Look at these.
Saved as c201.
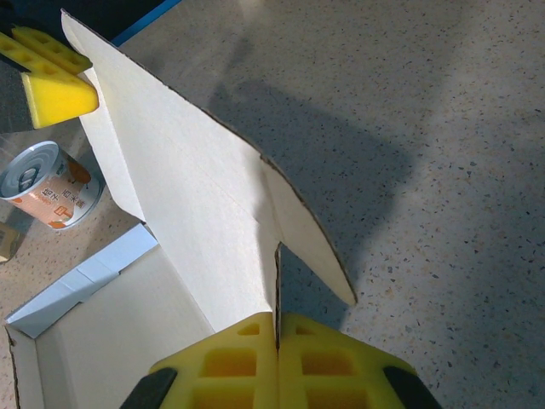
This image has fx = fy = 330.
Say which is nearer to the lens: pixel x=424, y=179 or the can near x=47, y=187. pixel x=424, y=179
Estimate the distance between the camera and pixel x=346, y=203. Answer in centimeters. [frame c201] 26.8
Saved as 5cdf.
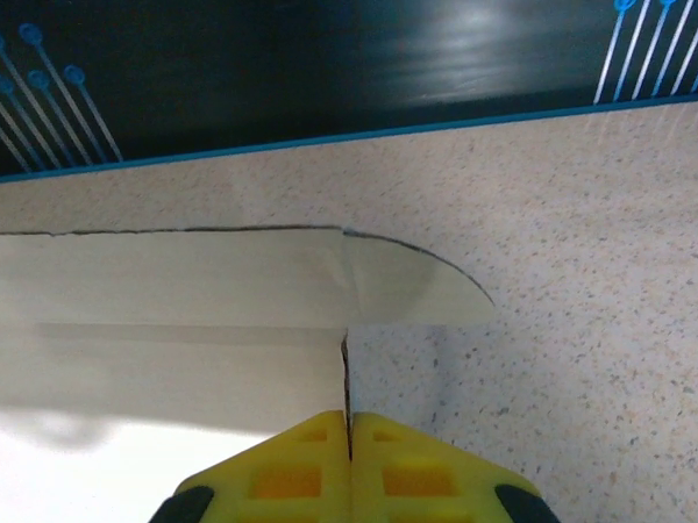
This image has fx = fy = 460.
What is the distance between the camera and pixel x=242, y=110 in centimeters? 46.3
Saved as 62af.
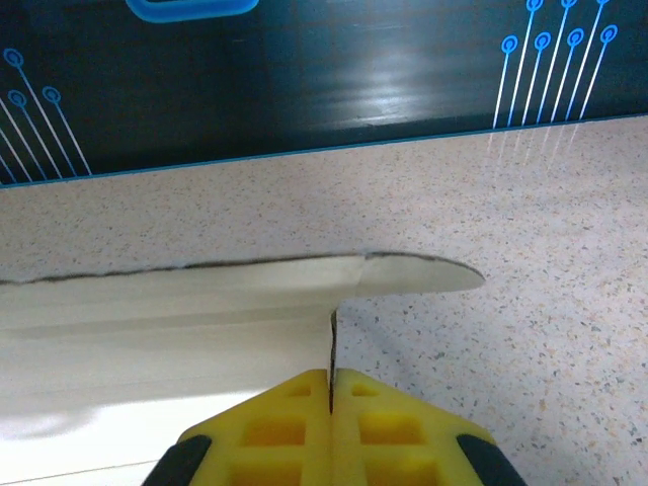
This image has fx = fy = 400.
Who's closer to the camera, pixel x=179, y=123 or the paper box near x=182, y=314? paper box near x=182, y=314
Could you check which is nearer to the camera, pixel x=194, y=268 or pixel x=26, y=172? pixel x=194, y=268
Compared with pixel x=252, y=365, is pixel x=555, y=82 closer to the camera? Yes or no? no
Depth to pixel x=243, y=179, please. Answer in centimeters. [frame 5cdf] 42.9
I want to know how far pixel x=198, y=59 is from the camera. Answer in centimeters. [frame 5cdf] 42.7
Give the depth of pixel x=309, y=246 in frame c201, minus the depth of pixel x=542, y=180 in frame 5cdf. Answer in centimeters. -30.5
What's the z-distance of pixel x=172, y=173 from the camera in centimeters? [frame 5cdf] 45.1
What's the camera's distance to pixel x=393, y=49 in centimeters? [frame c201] 35.0
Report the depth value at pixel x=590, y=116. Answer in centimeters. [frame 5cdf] 43.2
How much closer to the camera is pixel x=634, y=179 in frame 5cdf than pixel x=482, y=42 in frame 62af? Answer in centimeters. 6.4
